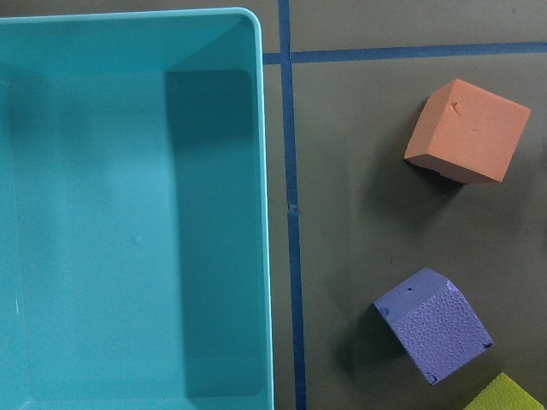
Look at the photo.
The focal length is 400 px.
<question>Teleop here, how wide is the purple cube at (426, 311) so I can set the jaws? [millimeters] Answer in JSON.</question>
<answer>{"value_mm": 60}</answer>
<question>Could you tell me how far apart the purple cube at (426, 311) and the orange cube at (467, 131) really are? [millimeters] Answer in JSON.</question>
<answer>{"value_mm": 141}</answer>
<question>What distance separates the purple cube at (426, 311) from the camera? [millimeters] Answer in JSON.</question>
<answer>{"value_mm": 309}</answer>
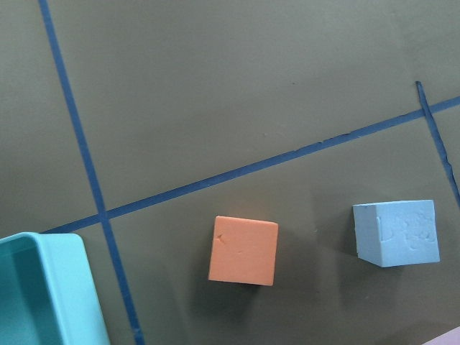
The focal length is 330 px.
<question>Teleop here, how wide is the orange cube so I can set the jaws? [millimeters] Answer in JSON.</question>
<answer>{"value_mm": 61}</answer>
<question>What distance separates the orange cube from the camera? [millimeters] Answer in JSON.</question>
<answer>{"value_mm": 324}</answer>
